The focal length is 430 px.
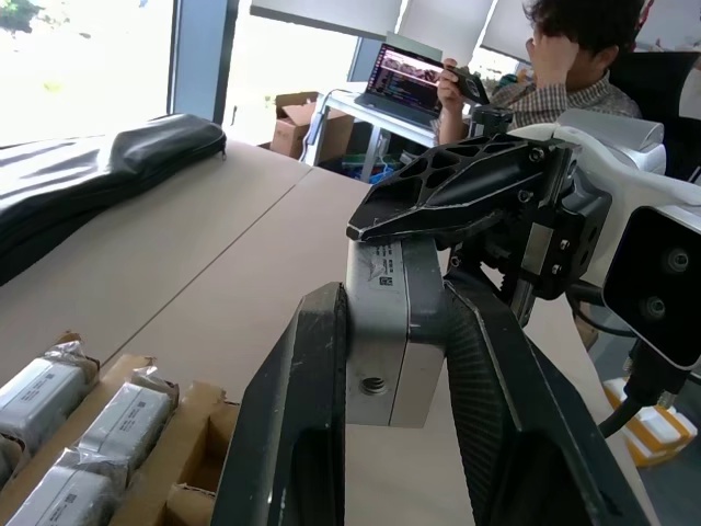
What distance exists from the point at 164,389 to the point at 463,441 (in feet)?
0.574

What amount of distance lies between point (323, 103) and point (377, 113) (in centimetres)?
19.8

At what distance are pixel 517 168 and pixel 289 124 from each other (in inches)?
56.13

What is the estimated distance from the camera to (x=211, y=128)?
583 mm

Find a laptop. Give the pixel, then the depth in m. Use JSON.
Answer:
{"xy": [411, 76], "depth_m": 1.358}

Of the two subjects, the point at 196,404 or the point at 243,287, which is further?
the point at 243,287

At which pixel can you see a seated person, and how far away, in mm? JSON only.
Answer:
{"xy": [559, 67], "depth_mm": 865}

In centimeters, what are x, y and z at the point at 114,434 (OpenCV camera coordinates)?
(-10.1, 7.2, 18.3)

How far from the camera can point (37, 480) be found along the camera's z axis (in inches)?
6.68

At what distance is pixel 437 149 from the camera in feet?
0.423

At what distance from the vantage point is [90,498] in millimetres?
160

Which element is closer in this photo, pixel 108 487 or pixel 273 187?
pixel 108 487

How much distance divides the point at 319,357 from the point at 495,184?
88mm

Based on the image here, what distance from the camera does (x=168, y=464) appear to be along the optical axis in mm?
190

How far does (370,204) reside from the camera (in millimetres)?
115

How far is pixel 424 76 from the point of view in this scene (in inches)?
53.09

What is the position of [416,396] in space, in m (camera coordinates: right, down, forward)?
(0.015, 0.030, 0.099)

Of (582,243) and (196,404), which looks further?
(196,404)

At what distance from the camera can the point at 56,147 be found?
41.4 centimetres
